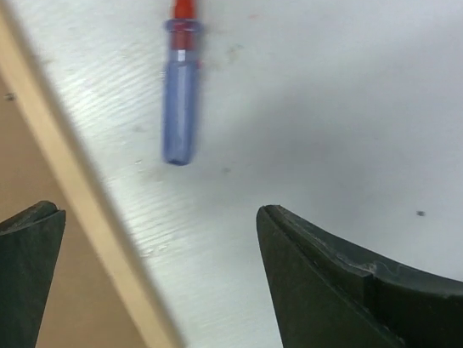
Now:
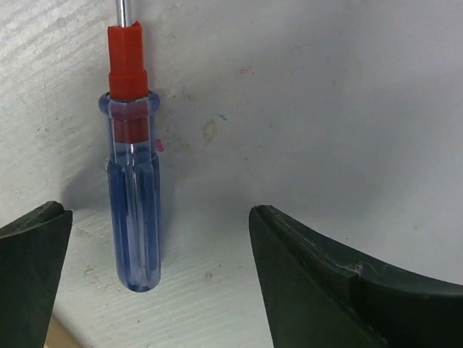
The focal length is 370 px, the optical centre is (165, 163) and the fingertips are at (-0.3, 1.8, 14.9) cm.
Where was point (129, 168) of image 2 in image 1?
[177, 66]
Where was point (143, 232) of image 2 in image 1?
[183, 116]
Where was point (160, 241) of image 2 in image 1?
[194, 126]
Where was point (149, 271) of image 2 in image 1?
[186, 147]
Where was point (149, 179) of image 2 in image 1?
[190, 76]
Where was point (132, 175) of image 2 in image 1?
[178, 71]
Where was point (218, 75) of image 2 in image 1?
[239, 17]
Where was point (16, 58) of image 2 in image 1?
[114, 2]
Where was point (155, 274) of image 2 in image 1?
[188, 151]
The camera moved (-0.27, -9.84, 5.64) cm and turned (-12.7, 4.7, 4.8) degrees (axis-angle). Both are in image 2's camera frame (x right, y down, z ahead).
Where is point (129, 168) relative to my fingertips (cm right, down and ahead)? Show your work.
Match in image 1: (177, 66)
Lens distortion: small
Corrected for the turn = (177, 66) rotated by (12.7, -4.7, -4.8) degrees = (134, -28)
Disparity in y = -28 − 168 = -196 px
Pixels from centre = -28 − 163 = -191 px
Depth = (focal length × move down − pixels from centre × move ahead) / disparity = (370 × (-9.84) − (-191) × 5.64) / (-196) = (-3640.8 − (-1077.24)) / (-196) = -2563.56 / (-196) = 13.1 cm
Right of the camera = (x − centre x) × depth / focal length = (129 − 165) × 13.1 / 370 = -1.3 cm
Down from the camera = (y − centre y) × depth / focal length = (168 − 163) × 13.1 / 370 = 0.2 cm
Offset = (right, down, depth) − fingertips = (-1.3, 0.2, 13.1) − (-0.3, 1.8, 14.9) = (-1.0, -1.6, -1.8) cm
Between the fingers? no
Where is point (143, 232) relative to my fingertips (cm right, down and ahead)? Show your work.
Match in image 1: (183, 116)
Lens distortion: small
Corrected for the turn = (183, 116) rotated by (12.7, -4.7, -4.8) degrees = (145, 29)
Disparity in y = 29 − 232 = -203 px
Pixels from centre = 29 − 163 = -134 px
Depth = (focal length × move down − pixels from centre × move ahead) / disparity = (370 × (-9.84) − (-134) × 5.64) / (-203) = (-3640.8 − (-755.76)) / (-203) = -2885.04 / (-203) = 14.2 cm
Right of the camera = (x − centre x) × depth / focal length = (143 − 165) × 14.2 / 370 = -0.8 cm
Down from the camera = (y − centre y) × depth / focal length = (232 − 163) × 14.2 / 370 = 2.6 cm
Offset = (right, down, depth) − fingertips = (-0.8, 2.6, 14.2) − (-0.3, 1.8, 14.9) = (-0.5, 0.8, -0.7) cm
Between the fingers? yes
